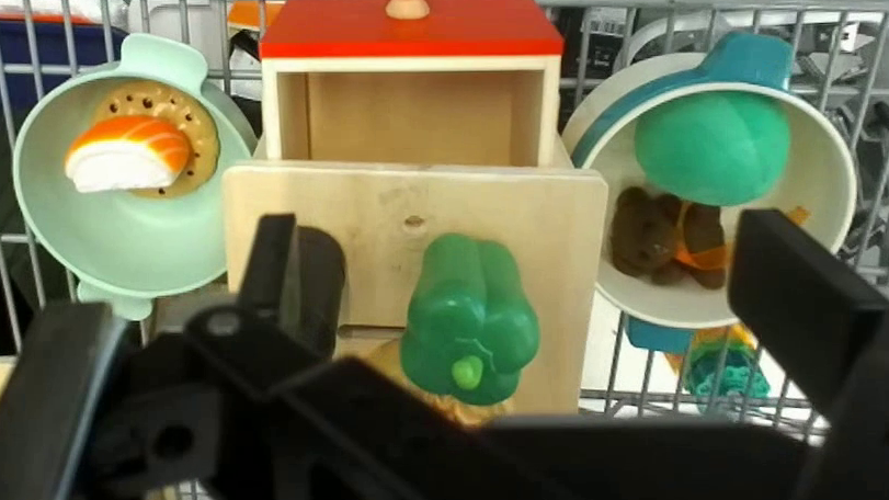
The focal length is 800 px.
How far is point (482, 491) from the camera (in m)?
0.073
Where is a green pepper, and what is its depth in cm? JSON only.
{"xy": [470, 339], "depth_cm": 26.6}
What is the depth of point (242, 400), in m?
0.101
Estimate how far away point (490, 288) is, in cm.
27.6
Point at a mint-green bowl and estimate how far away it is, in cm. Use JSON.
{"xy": [139, 246], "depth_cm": 42.4}
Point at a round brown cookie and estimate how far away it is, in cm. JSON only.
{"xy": [139, 98], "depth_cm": 40.1}
